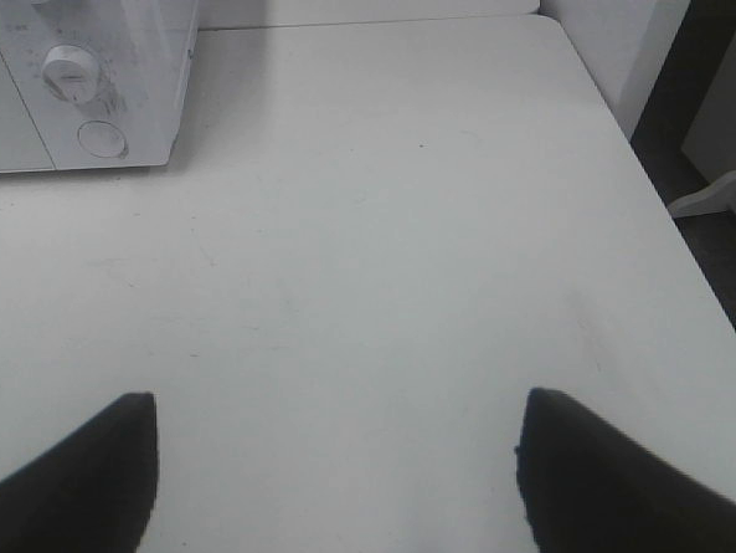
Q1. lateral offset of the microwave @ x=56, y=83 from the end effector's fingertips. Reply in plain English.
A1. The left/right displacement of the microwave relative to the tool tip is 0.188 m to the left.

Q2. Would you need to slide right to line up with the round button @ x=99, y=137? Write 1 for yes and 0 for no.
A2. 0

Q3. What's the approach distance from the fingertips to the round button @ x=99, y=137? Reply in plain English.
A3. To be level with the round button @ x=99, y=137, the gripper must still advance 0.398 m.

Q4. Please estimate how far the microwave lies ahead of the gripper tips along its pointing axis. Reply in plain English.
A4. For the fingertips to be even with the microwave, the arm must advance 0.355 m.

